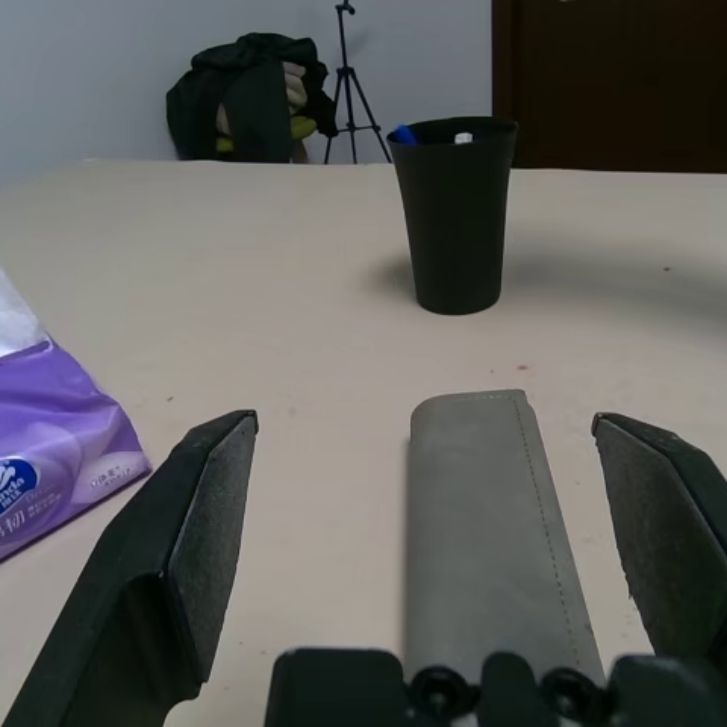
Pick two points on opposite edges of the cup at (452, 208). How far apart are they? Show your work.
Actual size ≈ 13.1 cm
Edges: (452, 118), (452, 314)
Apparent size = 314 - 118 = 196 px
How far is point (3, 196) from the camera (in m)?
0.92
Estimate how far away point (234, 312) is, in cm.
44.6
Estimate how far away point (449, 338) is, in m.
0.37
